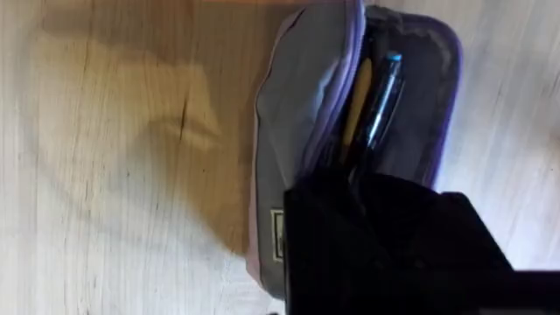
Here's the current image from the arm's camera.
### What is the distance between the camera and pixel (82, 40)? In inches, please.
Depth: 8.4 inches.

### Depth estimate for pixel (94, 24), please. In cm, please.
Around 21.4 centimetres.

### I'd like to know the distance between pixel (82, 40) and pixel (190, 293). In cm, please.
20.7 centimetres or so.

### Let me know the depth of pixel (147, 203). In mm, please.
245 millimetres, roughly.

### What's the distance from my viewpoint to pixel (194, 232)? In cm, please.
Its depth is about 25.7 centimetres.

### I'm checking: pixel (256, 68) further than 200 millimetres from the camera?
yes

